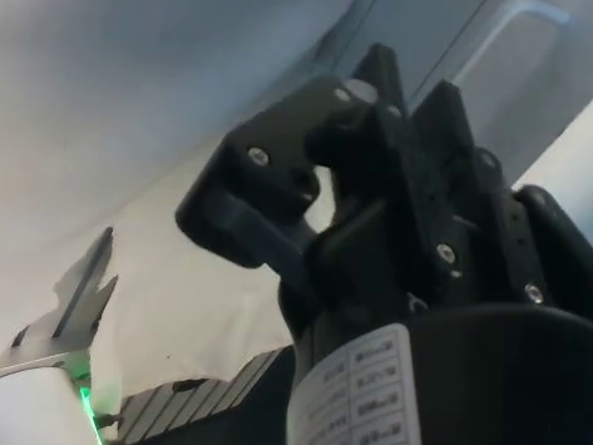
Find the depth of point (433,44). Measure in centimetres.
52.7 centimetres.
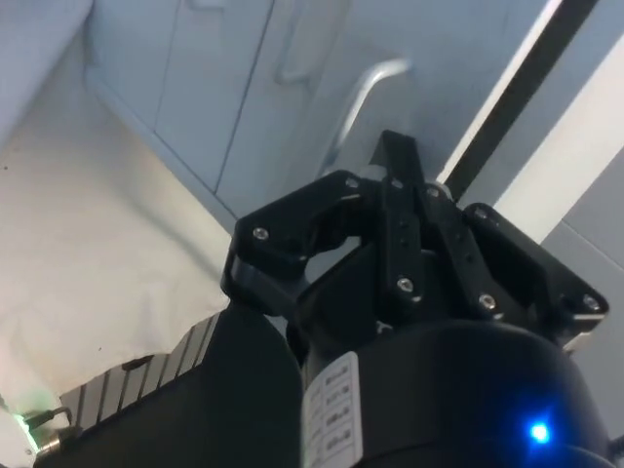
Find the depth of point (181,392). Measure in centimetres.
111.3 centimetres.
